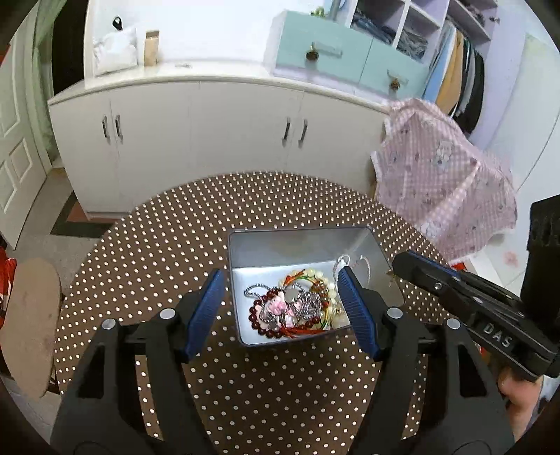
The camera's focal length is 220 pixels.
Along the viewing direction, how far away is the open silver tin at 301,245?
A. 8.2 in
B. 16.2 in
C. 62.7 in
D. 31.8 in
A
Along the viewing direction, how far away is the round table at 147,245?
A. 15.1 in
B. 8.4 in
B
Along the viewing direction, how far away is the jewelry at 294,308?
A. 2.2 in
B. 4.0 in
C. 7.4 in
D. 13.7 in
C
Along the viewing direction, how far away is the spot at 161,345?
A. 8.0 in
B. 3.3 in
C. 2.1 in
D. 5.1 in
C
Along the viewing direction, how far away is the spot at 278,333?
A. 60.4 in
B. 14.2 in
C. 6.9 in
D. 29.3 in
C
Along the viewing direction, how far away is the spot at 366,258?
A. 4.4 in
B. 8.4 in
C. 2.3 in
B
